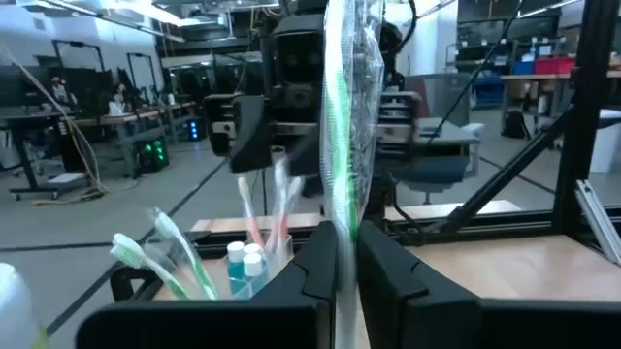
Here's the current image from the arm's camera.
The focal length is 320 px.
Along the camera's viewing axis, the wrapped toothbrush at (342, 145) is 4.2 in out.
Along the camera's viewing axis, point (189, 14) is 190.2 in out.
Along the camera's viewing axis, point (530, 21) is 182.0 in out.
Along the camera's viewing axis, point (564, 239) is 21.8 in out.
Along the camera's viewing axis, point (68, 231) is 107.7 in out.
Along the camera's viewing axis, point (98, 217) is 117.4 in out.
